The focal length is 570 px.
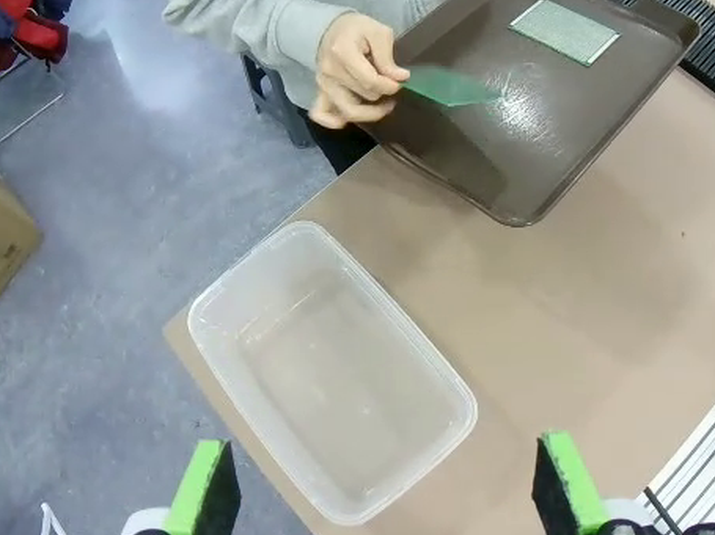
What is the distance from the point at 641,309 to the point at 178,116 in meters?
1.860

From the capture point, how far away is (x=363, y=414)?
68.4 cm

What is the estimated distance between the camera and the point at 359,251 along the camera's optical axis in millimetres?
764

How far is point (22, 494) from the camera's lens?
1.595 meters

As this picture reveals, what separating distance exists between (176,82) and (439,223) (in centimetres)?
175.3

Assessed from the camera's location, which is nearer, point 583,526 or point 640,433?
point 583,526

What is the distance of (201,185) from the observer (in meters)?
1.923

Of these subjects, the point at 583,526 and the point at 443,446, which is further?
the point at 443,446

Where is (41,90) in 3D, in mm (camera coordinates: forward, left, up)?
(2298, 1498, 832)

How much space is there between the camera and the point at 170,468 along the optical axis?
5.161 feet

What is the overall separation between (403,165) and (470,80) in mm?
209

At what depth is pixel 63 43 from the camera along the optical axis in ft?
6.934

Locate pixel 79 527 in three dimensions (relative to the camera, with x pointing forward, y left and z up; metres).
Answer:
(1.532, 0.902, -0.829)

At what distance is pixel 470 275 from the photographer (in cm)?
72.7

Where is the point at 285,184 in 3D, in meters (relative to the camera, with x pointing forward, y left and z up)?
(1.872, 0.243, 0.278)

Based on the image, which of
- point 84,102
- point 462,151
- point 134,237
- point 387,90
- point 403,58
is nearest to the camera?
point 387,90

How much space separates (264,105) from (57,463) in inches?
56.36

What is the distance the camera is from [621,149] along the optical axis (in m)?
0.755

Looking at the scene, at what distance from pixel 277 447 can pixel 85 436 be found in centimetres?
136.4

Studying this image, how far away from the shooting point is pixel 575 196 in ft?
2.435

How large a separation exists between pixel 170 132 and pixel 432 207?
61.82 inches

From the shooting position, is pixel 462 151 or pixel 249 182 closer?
pixel 462 151

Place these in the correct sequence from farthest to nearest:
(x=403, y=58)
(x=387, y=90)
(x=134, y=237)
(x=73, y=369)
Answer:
(x=134, y=237)
(x=73, y=369)
(x=403, y=58)
(x=387, y=90)
